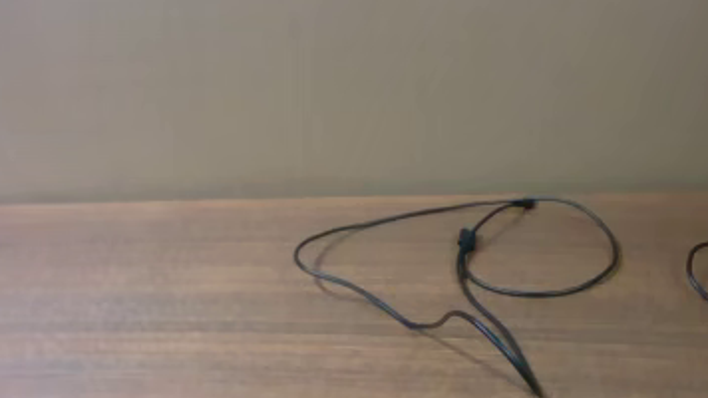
Which is nearer to us in this shot, the spot at pixel (241, 267) or the spot at pixel (221, 146)?

The spot at pixel (241, 267)

the depth at the spot at pixel (44, 311)?

21.1 inches

Could you tell me how far apart the spot at pixel (154, 287) and the spot at pixel (283, 345) really are?

6.0 inches

